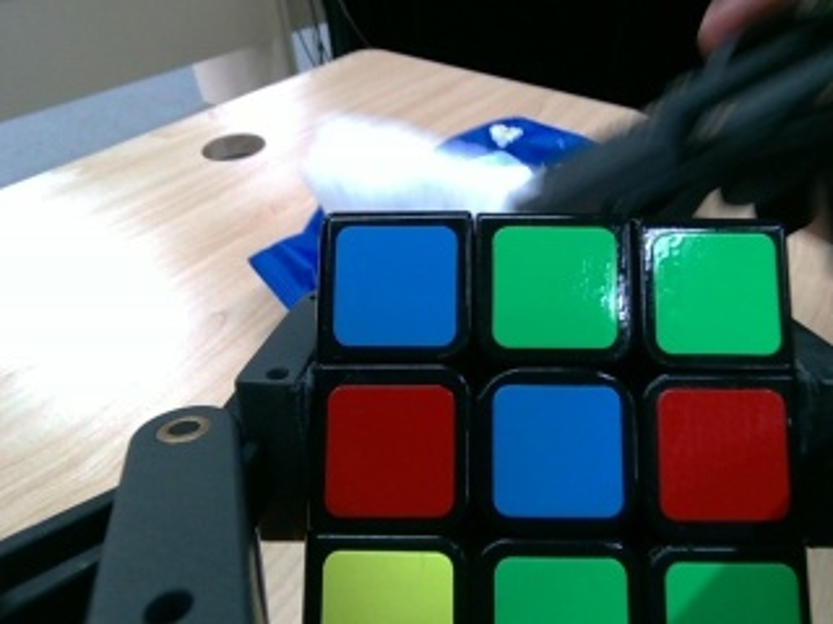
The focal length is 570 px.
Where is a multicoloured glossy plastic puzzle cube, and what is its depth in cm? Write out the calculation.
Pixel: (555, 461)
Endpoints: (311, 418), (792, 418)
Size in the image = 792 - 311 = 481 px
Physical size ~ 6.2 cm
Distance = focal length * physical size / size in the image = 570 * 6.2 / 481 = 7.3 cm
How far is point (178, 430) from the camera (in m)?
0.074
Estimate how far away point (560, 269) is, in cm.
7.5
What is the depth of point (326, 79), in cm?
56.6
